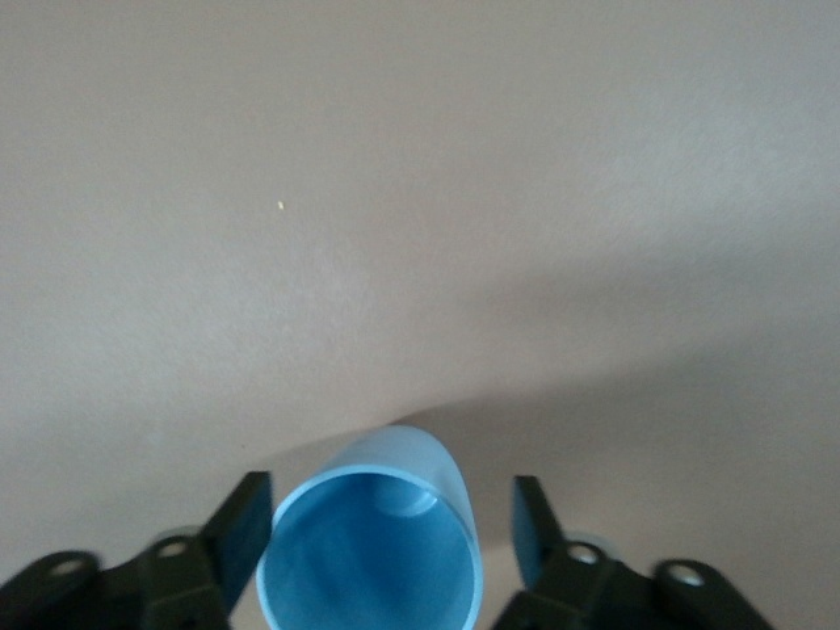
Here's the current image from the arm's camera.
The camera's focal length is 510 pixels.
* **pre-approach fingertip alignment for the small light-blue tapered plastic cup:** left: 1 cm / down: 6 cm
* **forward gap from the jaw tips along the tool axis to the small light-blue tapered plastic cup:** 8 cm
